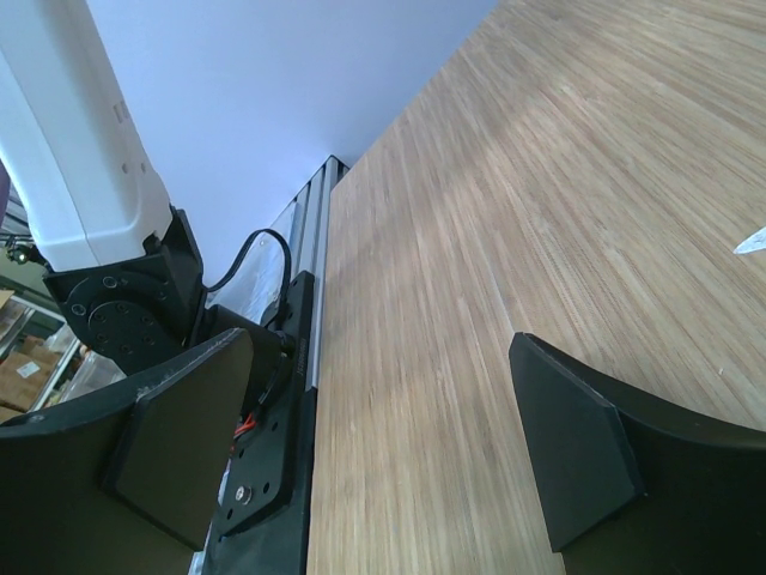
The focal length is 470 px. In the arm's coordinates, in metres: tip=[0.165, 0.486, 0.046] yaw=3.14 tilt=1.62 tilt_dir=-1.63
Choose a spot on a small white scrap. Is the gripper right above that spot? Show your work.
Small white scrap: pixel (740, 250)
Where the gripper would land: (492, 406)
Error right in the image ≈ 0.093 m
Error up in the image ≈ 0.008 m
Image right, in the arm's axes = (cos(yaw), sin(yaw)) = (cos(3.14), sin(3.14)) = (-1.000, 0.002)
Image up, in the arm's axes = (-sin(yaw), cos(yaw)) = (-0.002, -1.000)
Move = error right * image right + error up * image up = 0.093 * (-1.000, 0.002) + 0.008 * (-0.002, -1.000) = (-0.093, -0.008) m
Goal = tip + move = (0.165, 0.486) + (-0.093, -0.008) = (0.072, 0.478) m
Distance to move = sqrt((-0.093)^2 + (-0.008)^2) = 0.093 m
Lined up (within 0.02 m)? 0.093 >= 0.02, so no
